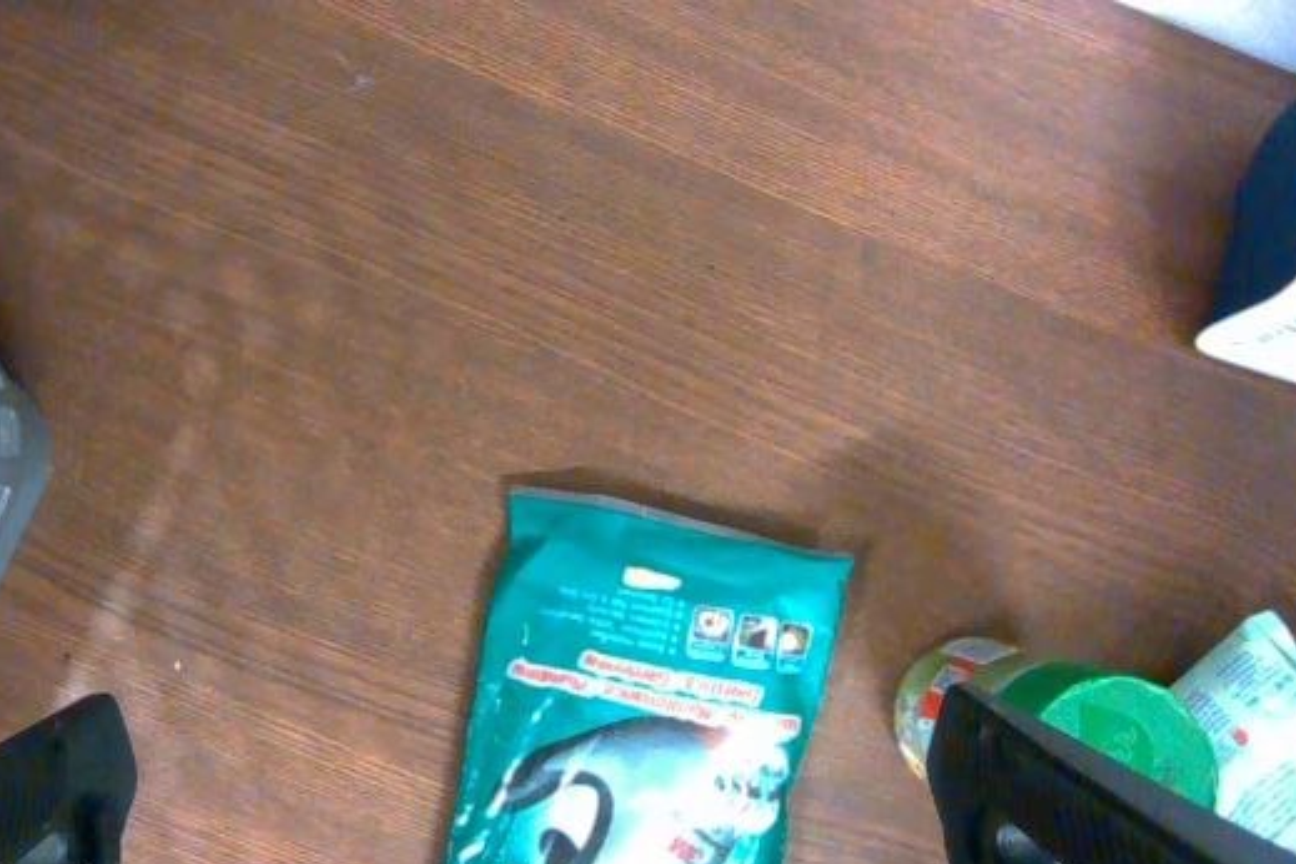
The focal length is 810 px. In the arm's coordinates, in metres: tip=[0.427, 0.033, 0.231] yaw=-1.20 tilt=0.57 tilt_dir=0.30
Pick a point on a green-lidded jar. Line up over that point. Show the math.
Green-lidded jar: pixel (1119, 712)
Spot straight below the gripper: (505, 598)
Offset right in the image ~ 0.196 m
Offset up in the image ~ -0.030 m
Image right, in the arm's axes = (cos(yaw), sin(yaw)) = (cos(-1.20), sin(-1.20)) = (0.362, -0.932)
Image up, in the arm's axes = (-sin(yaw), cos(yaw)) = (0.932, 0.362)
Move = offset right * image right + offset up * image up = 0.196 * (0.362, -0.932) + (-0.030) * (0.932, 0.362) = (0.043, -0.194) m
New position = tip + move = (0.427, 0.033) + (0.043, -0.194) = (0.470, -0.161) m
Length of the move = sqrt(0.043**2 + (-0.194)**2) = 0.199 m
Lined up already (within 0.02 m)? 0.199 >= 0.02, so no
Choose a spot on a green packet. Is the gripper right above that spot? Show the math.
Green packet: pixel (665, 615)
Spot straight below the gripper: (505, 598)
Offset right in the image ~ 0.062 m
Offset up in the image ~ -0.005 m
Image right, in the arm's axes = (cos(yaw), sin(yaw)) = (cos(-1.20), sin(-1.20)) = (0.362, -0.932)
Image up, in the arm's axes = (-sin(yaw), cos(yaw)) = (0.932, 0.362)
Move = offset right * image right + offset up * image up = 0.062 * (0.362, -0.932) + (-0.005) * (0.932, 0.362) = (0.018, -0.060) m
New position = tip + move = (0.427, 0.033) + (0.018, -0.060) = (0.445, -0.027) m
Length of the move = sqrt(0.018**2 + (-0.060)**2) = 0.063 m
Lined up (within 0.02 m)? 0.063 >= 0.02, so no
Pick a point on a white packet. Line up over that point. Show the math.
White packet: pixel (1259, 700)
Spot straight below the gripper: (505, 598)
Offset right in the image ~ 0.299 m
Offset up in the image ~ -0.037 m
Image right, in the arm's axes = (cos(yaw), sin(yaw)) = (cos(-1.20), sin(-1.20)) = (0.362, -0.932)
Image up, in the arm's axes = (-sin(yaw), cos(yaw)) = (0.932, 0.362)
Move = offset right * image right + offset up * image up = 0.299 * (0.362, -0.932) + (-0.037) * (0.932, 0.362) = (0.074, -0.292) m
New position = tip + move = (0.427, 0.033) + (0.074, -0.292) = (0.501, -0.259) m
Length of the move = sqrt(0.074**2 + (-0.292)**2) = 0.301 m
Lined up already (within 0.02 m)? 0.301 >= 0.02, so no
